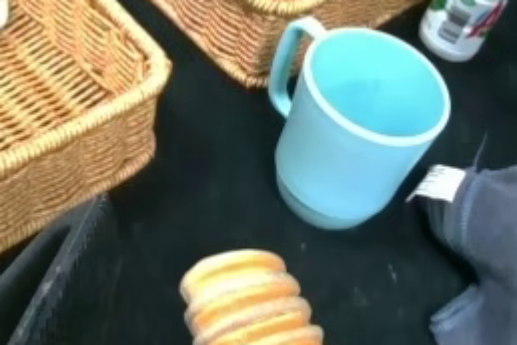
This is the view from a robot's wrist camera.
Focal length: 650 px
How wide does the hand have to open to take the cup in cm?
7.9 cm

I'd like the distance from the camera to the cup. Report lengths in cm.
37.6 cm

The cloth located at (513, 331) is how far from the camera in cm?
35.1 cm

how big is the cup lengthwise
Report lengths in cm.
11.2 cm

